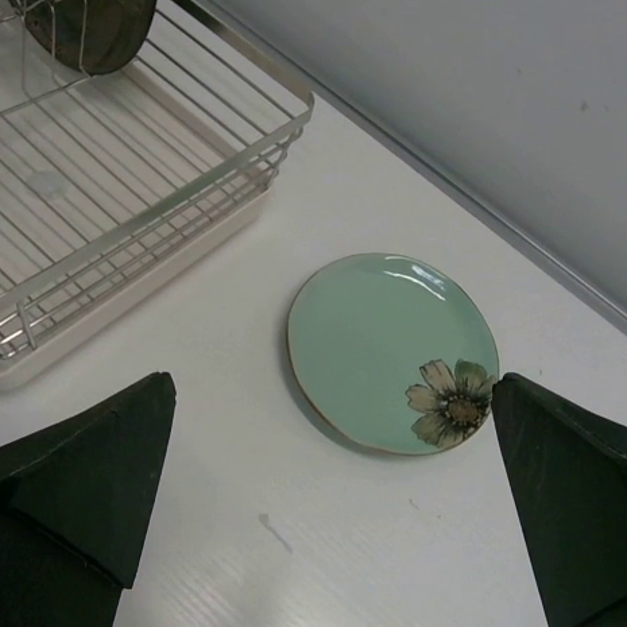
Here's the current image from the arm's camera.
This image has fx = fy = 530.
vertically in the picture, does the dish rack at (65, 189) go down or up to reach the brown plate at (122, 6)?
up

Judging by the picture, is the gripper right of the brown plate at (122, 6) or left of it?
right

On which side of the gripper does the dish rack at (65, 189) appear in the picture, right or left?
left

